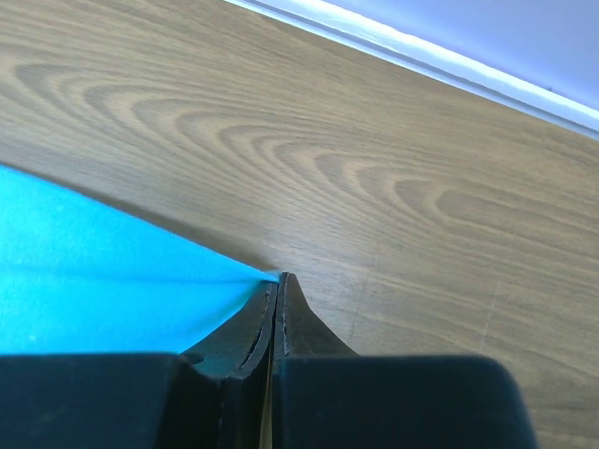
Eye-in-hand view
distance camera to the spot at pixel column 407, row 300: 8 in.
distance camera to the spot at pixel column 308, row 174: 8 in.
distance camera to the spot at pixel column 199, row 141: 7 in.
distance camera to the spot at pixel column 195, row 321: 7 in.
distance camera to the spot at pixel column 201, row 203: 7 in.
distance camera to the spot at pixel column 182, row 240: 7 in.
